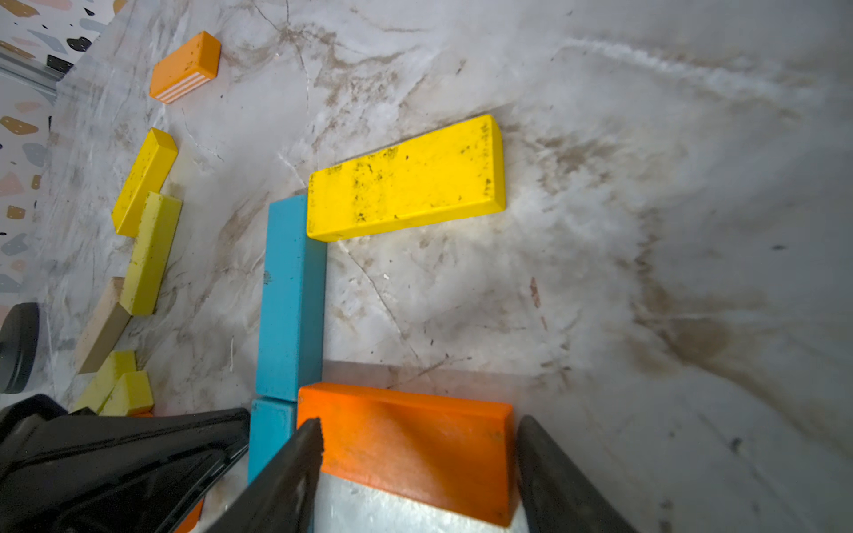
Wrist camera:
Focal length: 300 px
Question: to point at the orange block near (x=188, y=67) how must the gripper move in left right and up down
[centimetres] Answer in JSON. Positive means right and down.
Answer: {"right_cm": -18.4, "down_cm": -11.2}

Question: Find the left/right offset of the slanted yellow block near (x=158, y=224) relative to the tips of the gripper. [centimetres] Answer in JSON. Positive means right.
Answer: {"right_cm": -20.3}

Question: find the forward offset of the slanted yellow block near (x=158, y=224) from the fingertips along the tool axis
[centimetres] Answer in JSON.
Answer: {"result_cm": 15.3}

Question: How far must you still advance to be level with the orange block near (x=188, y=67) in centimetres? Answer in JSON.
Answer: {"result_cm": 20.8}

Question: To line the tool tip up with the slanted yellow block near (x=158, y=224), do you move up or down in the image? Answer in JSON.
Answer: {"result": "up"}

